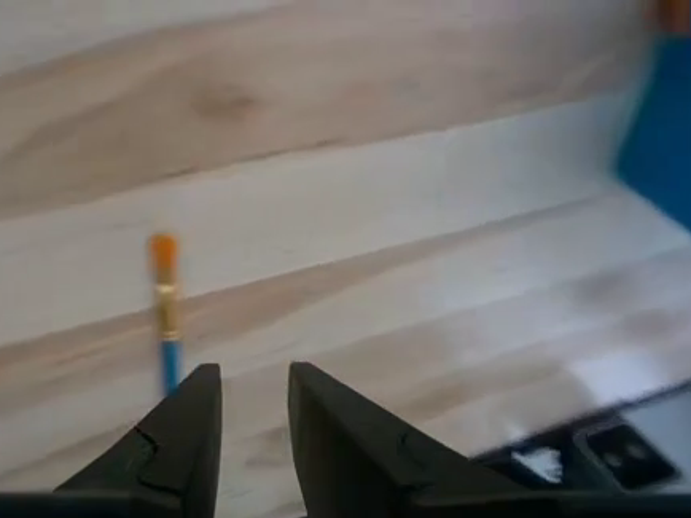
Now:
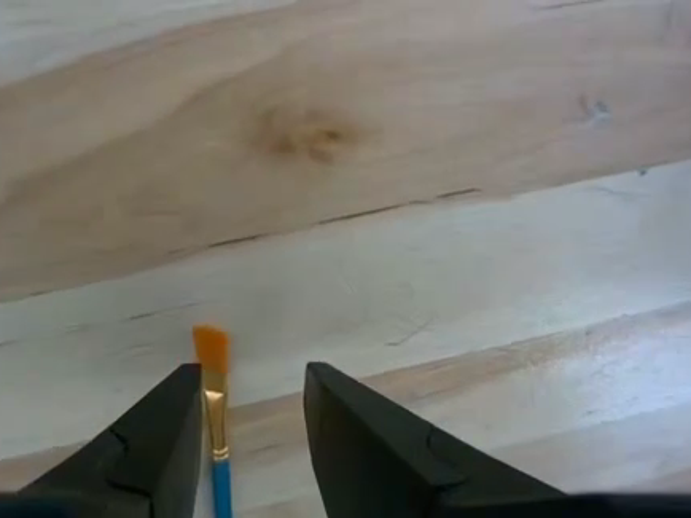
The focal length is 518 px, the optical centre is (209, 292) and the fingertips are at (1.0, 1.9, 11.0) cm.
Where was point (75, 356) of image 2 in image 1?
[69, 256]
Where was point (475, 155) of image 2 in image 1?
[333, 117]
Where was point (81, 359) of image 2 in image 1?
[73, 261]
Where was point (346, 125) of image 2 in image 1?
[252, 94]
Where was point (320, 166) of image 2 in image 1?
[237, 122]
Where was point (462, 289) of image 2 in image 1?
[334, 211]
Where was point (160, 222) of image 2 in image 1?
[132, 158]
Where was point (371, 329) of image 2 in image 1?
[274, 240]
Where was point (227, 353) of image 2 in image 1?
[176, 255]
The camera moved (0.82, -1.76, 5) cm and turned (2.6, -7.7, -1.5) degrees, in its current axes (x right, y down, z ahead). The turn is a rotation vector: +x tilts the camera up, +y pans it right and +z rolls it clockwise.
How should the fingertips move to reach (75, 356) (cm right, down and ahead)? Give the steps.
Match in image 1: (69, 256)
Lens distortion: small
Corrected for the turn = (69, 256) rotated by (-2.6, 7.7, 1.5) degrees = (142, 278)
Shift in y = 278 - 356 = -78 px
Pixels from centre = 278 - 292 = -14 px
Depth = (focal length × move down - pixels from centre × move ahead) / shift = (518 × (-1.76) - (-14) × 5) / (-78) = (-911.68 - (-70)) / (-78) = -841.68 / (-78) = 10.8 cm
Right of the camera = (x - centre x) × depth / focal length = (75 - 209) × 10.8 / 518 = -2.8 cm
Down from the camera = (y - centre y) × depth / focal length = (356 - 292) × 10.8 / 518 = 1.3 cm
From the fingertips = (right, down, depth) - fingertips = (-2.8, 1.3, 10.8) - (1.0, 1.9, 11.0) = (-3.8, -0.6, -0.2) cm
Between the fingers? maybe
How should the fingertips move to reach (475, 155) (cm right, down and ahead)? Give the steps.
Match in image 1: (333, 117)
Lens distortion: small
Corrected for the turn = (333, 117) rotated by (-2.6, 7.7, 1.5) degrees = (412, 140)
Shift in x = 412 - 475 = -63 px
Pixels from centre = 412 - 209 = 203 px
Depth = (focal length × move right - pixels from centre × move ahead) / shift = (518 × 0.82 - 203 × 5) / (-63) = (424.76 - 1015) / (-63) = -590.24 / (-63) = 9.4 cm
Right of the camera = (x - centre x) × depth / focal length = (475 - 209) × 9.4 / 518 = 4.8 cm
Down from the camera = (y - centre y) × depth / focal length = (155 - 292) × 9.4 / 518 = -2.5 cm
From the fingertips = (right, down, depth) - fingertips = (4.8, -2.5, 9.4) - (1.0, 1.9, 11.0) = (3.8, -4.4, -1.6) cm
Between the fingers? no
